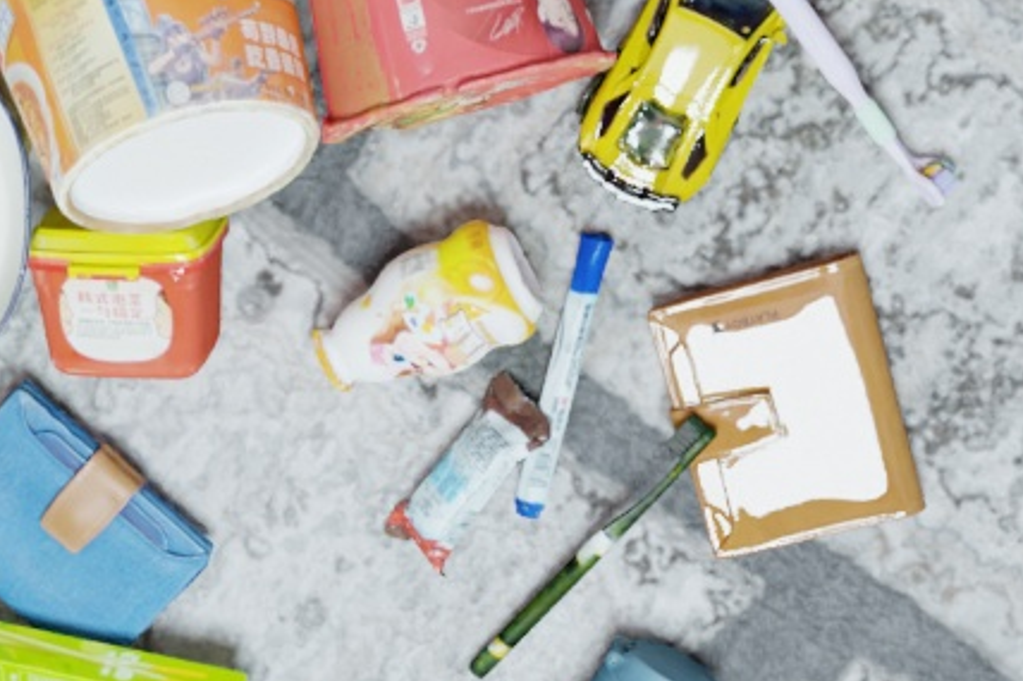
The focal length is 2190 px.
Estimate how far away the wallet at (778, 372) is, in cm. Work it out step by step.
Opposite edges: (753, 279), (821, 535)
Real size across the view ≈ 12.8 cm
Size in pixels = √((821 - 753)² + (535 - 279)²) = 265 px
Depth = focal length × real size / size in pixels = 2190 × 12.8 / 265 = 105.8 cm
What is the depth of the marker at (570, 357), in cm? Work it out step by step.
Opposite edges: (598, 229), (526, 519)
Real size across the view ≈ 14.7 cm
Size in pixels = √((598 - 526)² + (519 - 229)²) = 299 px
Depth = focal length × real size / size in pixels = 2190 × 14.7 / 299 = 107.7 cm
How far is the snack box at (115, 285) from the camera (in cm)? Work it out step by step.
Opposite edges: (33, 290), (221, 290)
Real size across the view ≈ 9.1 cm
Size in pixels = 221 - 33 = 188 px
Depth = focal length × real size / size in pixels = 2190 × 9.1 / 188 = 106.0 cm
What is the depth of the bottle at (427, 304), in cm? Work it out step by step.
Opposite edges: (320, 363), (527, 267)
Real size across the view ≈ 11.0 cm
Size in pixels = √((527 - 320)² + (363 - 267)²) = 228 px
Depth = focal length × real size / size in pixels = 2190 × 11.0 / 228 = 105.7 cm
